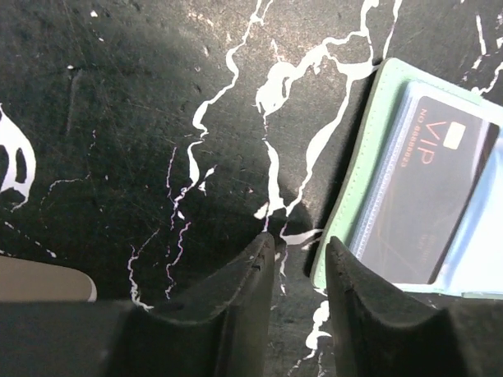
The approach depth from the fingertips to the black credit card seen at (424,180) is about 2.7 cm.
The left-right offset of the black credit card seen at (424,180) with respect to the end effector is 5.7 cm right.
